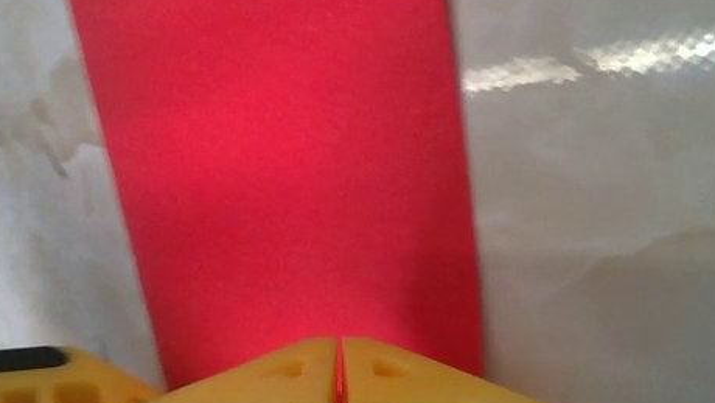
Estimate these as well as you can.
Q1. Robot: what's my move to the paper located at (291, 159) in my own frame, on all axes? Use cm.
A1. Go 0.9 cm left, 2.0 cm up and 2.9 cm forward.

